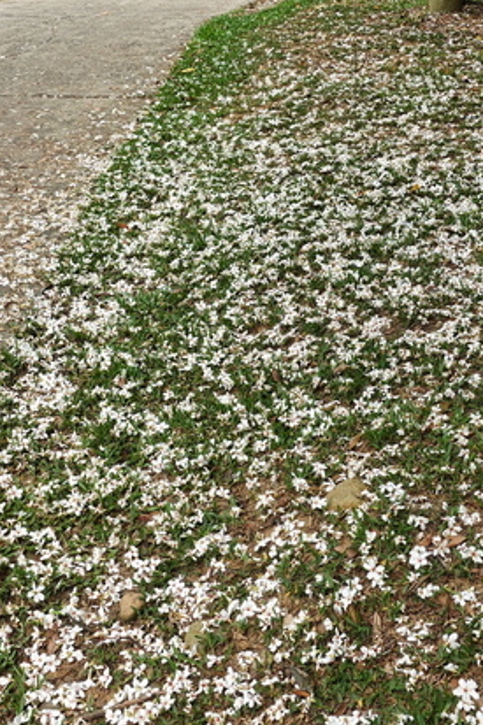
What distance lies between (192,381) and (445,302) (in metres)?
1.05

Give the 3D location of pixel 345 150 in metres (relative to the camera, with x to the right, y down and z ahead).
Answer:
(0.59, -1.22, 4.85)

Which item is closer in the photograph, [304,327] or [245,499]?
[245,499]

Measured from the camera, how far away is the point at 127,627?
2.22 metres

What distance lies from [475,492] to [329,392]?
664 mm

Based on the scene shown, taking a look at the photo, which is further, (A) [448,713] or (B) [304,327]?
(B) [304,327]

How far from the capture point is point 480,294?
3.36 meters

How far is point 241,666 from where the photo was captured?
2112 mm

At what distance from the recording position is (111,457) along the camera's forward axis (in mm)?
2732

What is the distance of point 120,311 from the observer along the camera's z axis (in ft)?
11.6

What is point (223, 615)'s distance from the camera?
7.29 ft

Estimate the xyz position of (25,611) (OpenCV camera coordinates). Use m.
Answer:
(-0.54, 0.62, 2.26)

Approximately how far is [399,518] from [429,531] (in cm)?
9

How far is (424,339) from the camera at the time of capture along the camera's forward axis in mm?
3130

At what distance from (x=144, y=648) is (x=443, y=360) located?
1.43 meters

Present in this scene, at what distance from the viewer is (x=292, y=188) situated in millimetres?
4458

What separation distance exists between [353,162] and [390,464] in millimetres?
2535

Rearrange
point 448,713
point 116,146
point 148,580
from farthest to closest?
point 116,146
point 148,580
point 448,713

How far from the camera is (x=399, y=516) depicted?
243cm

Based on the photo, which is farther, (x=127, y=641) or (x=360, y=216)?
(x=360, y=216)

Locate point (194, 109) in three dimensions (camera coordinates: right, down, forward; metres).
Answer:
(-0.33, -1.76, 5.87)

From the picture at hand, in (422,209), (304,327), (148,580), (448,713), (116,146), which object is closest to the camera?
(448,713)

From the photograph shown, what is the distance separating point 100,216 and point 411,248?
5.29 feet
